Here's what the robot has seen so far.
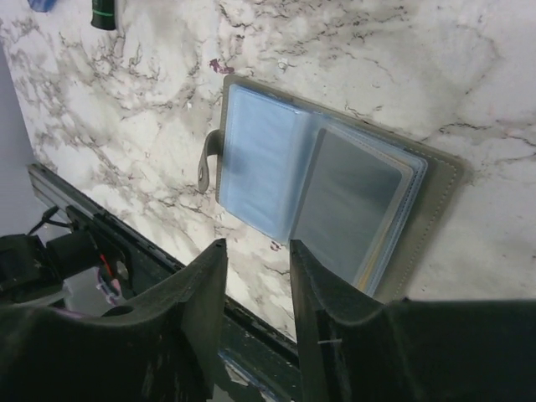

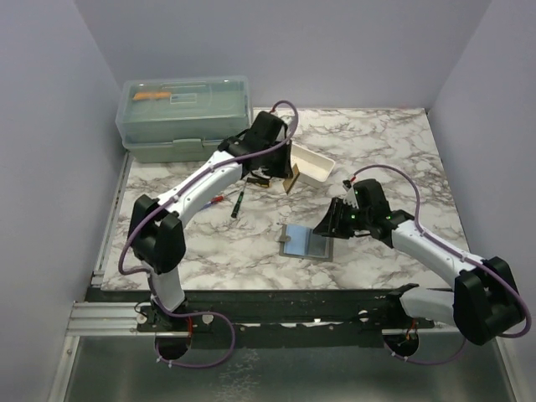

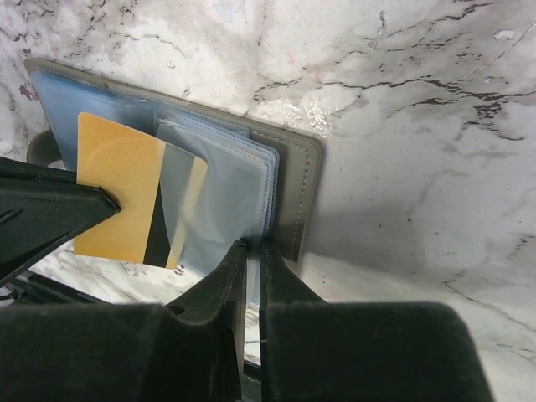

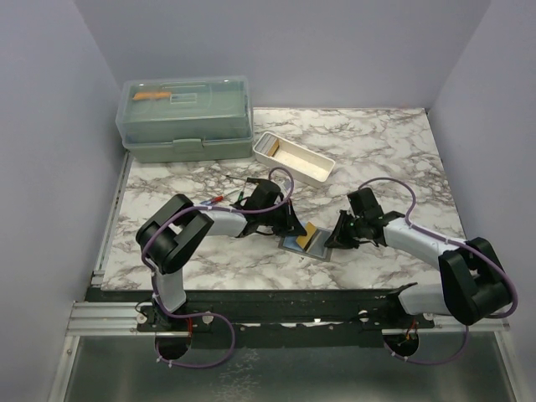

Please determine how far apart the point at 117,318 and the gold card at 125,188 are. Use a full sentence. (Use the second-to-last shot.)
The estimated distance from the gold card at 125,188 to the point at 117,318 is 13.0 centimeters.
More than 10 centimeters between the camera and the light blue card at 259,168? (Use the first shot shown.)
yep
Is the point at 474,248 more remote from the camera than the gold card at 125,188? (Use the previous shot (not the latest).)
nope
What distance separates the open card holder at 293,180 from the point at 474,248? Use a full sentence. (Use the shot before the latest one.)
The 3D distance between the open card holder at 293,180 and the point at 474,248 comes to 6.8 centimeters.
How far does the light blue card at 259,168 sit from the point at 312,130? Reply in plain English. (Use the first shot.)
Straight-line distance, the point at 312,130 to the light blue card at 259,168: 4.5 centimeters.
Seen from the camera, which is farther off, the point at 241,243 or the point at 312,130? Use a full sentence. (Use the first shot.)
Ranking the point at 241,243 and the point at 312,130 by depth, the farther comes out as the point at 241,243.
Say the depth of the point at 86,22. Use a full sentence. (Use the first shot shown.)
Looking through the camera, the point at 86,22 is about 33.1 centimeters away.
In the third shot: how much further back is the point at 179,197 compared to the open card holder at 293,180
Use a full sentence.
Along the optical axis, the point at 179,197 is offset behind the open card holder at 293,180 by 2.6 centimeters.
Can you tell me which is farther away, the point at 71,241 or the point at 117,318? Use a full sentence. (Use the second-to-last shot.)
As for the point at 71,241 and the point at 117,318, the farther away is the point at 71,241.
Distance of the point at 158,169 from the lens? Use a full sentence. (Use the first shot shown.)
From where the picture was taken, the point at 158,169 is about 33.1 centimeters away.
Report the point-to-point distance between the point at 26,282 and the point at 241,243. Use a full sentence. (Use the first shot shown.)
The actual distance between the point at 26,282 and the point at 241,243 is close to 32.7 centimeters.
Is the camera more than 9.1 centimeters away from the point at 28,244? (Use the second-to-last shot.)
yep
